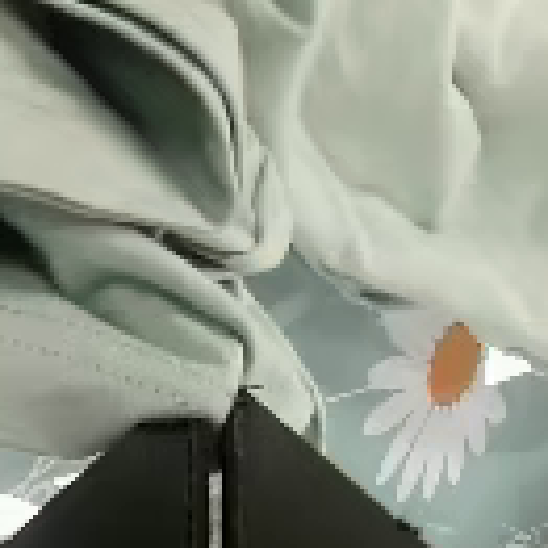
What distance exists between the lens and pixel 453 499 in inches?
17.91

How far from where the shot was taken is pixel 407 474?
420mm

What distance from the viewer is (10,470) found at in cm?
26.8

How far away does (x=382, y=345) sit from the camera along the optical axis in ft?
1.25

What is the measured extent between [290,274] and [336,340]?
0.04m

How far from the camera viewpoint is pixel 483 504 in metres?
0.48

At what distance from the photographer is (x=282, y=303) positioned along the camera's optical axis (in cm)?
33.1

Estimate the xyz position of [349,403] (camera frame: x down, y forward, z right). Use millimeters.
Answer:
(48, 376, 28)

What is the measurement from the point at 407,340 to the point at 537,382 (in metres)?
0.12

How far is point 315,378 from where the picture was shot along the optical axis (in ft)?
1.17

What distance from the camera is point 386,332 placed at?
15.04 inches

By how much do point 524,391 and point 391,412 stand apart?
0.11 meters

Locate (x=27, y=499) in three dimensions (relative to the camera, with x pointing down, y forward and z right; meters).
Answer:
(0.062, 0.274, -0.068)

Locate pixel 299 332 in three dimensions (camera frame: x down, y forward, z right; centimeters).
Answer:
(2.0, 34.3, 0.8)

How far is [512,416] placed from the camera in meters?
0.48

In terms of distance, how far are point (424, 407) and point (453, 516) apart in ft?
0.24
